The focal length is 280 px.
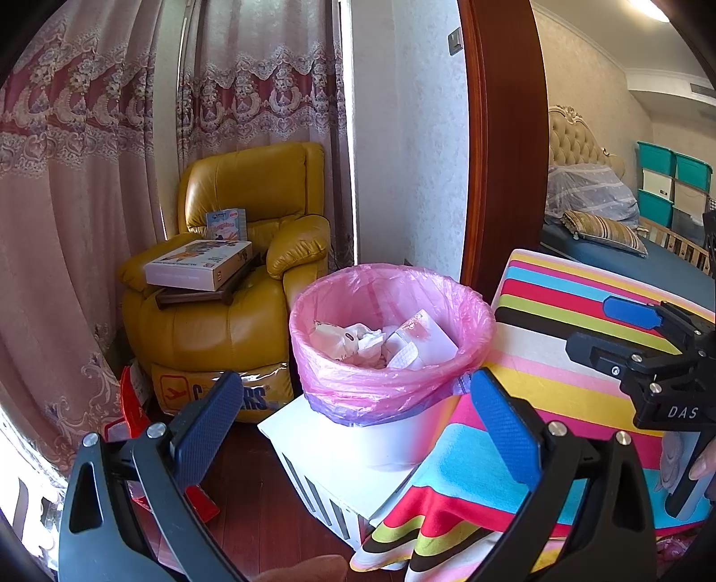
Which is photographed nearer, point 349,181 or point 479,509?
point 479,509

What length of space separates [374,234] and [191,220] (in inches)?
41.17

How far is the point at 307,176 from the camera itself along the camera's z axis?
1331 mm

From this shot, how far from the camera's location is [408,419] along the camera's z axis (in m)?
0.26

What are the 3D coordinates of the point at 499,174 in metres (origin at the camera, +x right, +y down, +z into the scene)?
(0.390, -0.329, 0.638)

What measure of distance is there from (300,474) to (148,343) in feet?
2.68

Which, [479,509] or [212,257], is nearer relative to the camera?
[479,509]

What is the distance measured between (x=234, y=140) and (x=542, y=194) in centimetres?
165.9

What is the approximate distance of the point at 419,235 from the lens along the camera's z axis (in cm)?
124.9

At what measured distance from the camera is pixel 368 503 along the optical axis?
0.30 m

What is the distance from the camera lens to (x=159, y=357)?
0.81 meters

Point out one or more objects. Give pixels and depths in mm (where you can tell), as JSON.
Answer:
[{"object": "pink bag", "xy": [389, 340], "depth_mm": 337}, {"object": "yellow armchair", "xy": [251, 278], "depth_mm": 1014}, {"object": "lace curtain", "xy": [90, 179]}, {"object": "flat box", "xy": [197, 264], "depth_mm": 784}, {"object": "white stand", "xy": [322, 457], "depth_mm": 373}]

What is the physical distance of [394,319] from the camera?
0.46 m

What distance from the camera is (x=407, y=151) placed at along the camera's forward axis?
4.088 ft

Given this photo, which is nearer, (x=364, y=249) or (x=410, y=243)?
(x=410, y=243)

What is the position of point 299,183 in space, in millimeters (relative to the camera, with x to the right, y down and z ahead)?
(-296, -566, 1316)

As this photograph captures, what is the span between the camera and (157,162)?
1.07 m

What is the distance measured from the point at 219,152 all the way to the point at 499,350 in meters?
1.81
